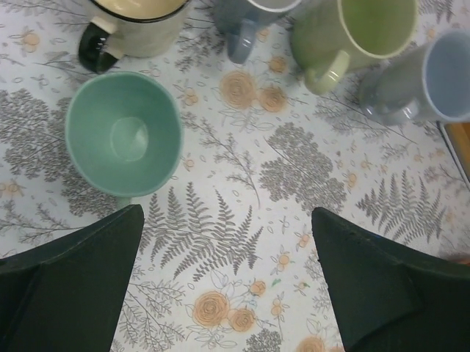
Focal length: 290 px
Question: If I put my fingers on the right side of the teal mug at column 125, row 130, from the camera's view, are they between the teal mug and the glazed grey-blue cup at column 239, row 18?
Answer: yes

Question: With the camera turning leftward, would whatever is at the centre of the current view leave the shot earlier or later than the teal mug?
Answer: earlier

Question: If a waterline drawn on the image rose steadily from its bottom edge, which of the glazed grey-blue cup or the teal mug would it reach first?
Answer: the teal mug

